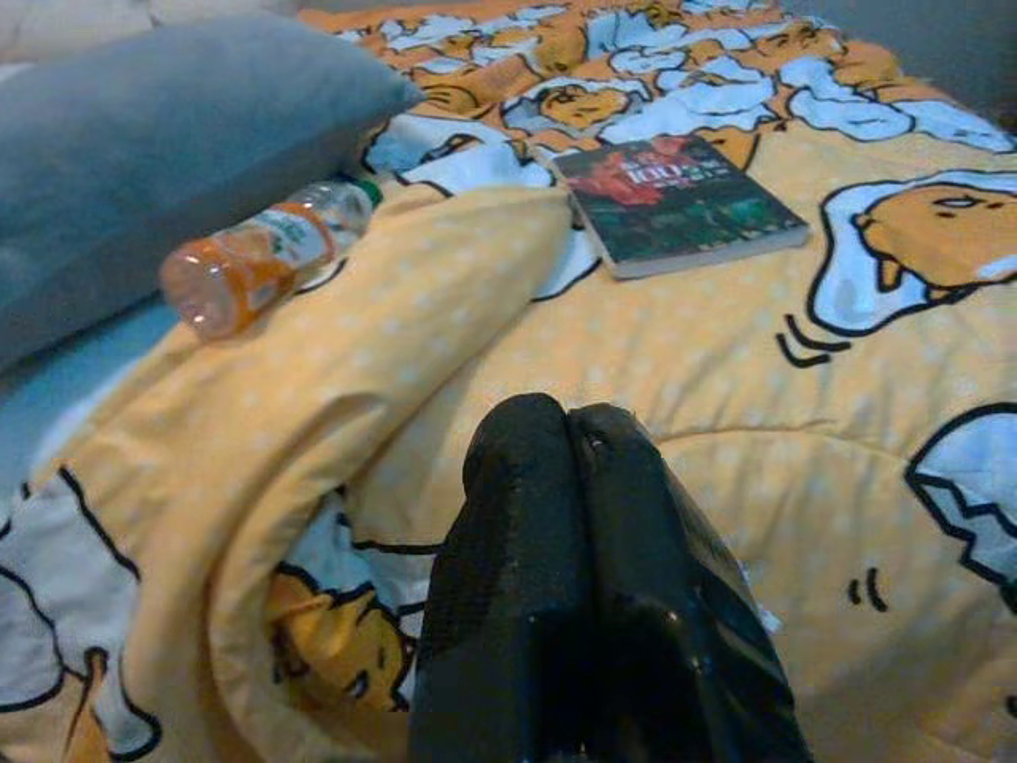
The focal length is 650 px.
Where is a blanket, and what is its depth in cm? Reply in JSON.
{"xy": [245, 520], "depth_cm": 32.7}
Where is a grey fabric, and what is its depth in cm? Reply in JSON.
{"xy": [146, 142], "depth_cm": 43.0}
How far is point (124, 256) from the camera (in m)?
0.441
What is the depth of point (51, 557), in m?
0.384
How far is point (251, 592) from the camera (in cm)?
33.0
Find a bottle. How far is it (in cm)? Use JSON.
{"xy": [224, 278], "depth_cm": 36.9}
